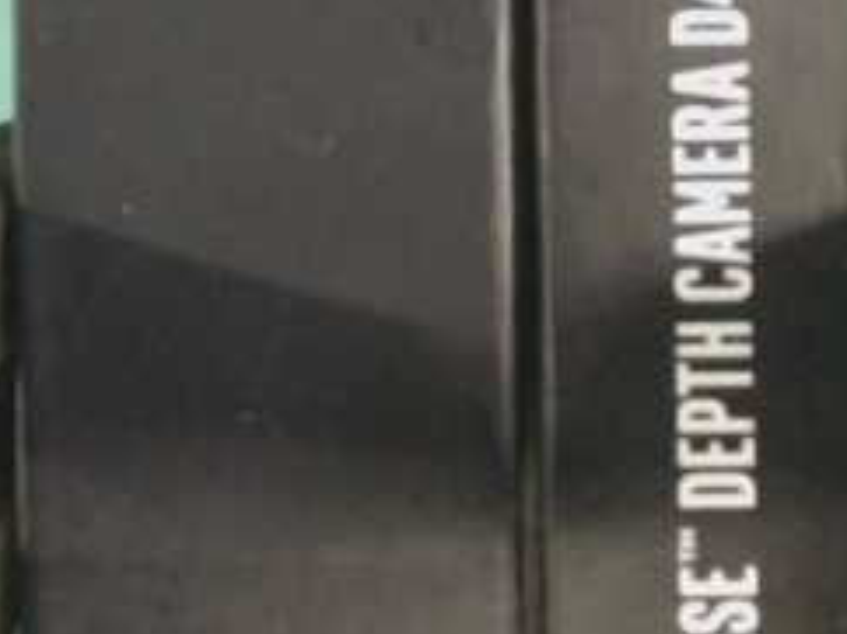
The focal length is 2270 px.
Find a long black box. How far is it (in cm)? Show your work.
Pixel: (288, 78)
Endpoints: (24, 13), (510, 7)
Apparent size = sqrt((510 - 24)**2 + (13 - 7)**2) = 486 px
Actual size ~ 2.7 cm
Depth = focal length * actual size / apparent size = 2270 * 2.7 / 486 = 12.6 cm
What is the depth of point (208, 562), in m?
0.13
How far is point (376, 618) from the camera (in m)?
0.13
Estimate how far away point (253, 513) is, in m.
0.13
